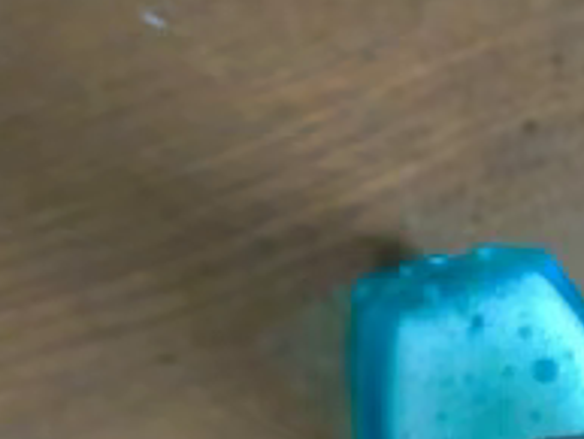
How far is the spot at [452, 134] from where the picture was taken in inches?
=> Close to 9.8 inches.
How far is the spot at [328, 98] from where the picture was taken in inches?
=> Close to 9.9 inches.
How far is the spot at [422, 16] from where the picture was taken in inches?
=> Close to 9.9 inches.
